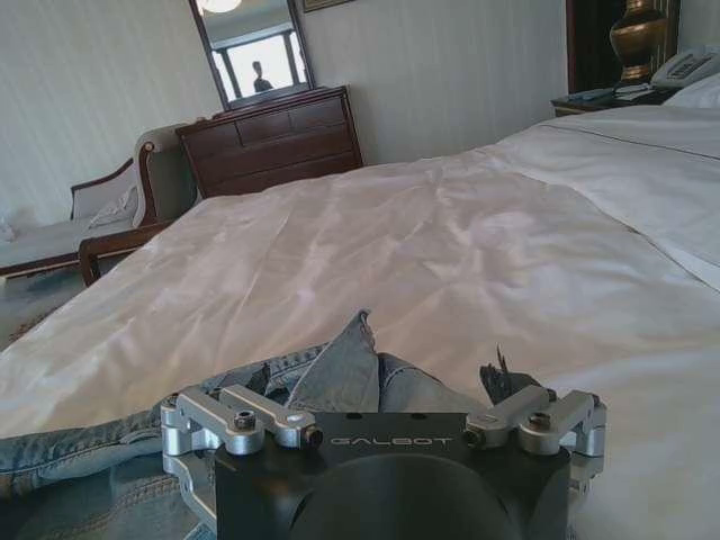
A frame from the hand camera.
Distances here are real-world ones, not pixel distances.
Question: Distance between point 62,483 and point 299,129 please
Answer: around 2.72 m

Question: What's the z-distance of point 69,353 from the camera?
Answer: around 0.67 m

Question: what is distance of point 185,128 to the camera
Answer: around 2.89 m

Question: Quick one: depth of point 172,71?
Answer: around 3.17 m

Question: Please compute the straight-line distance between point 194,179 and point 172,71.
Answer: around 0.78 m

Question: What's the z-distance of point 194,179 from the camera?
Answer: around 3.32 m

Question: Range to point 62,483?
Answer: around 0.40 m

